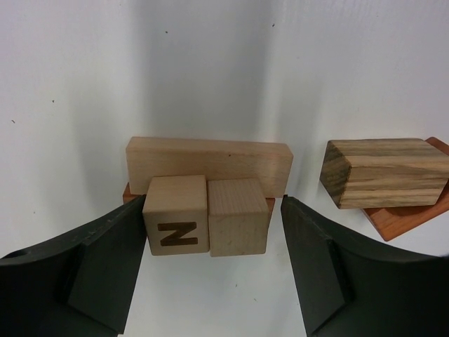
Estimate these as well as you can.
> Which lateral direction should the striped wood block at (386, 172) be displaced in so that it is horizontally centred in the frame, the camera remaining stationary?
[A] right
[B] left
[B] left
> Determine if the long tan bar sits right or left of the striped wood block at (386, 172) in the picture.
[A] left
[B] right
[A] left
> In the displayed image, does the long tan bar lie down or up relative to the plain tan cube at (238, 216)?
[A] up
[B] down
[A] up
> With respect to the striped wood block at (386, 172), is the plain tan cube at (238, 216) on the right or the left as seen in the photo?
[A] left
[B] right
[A] left
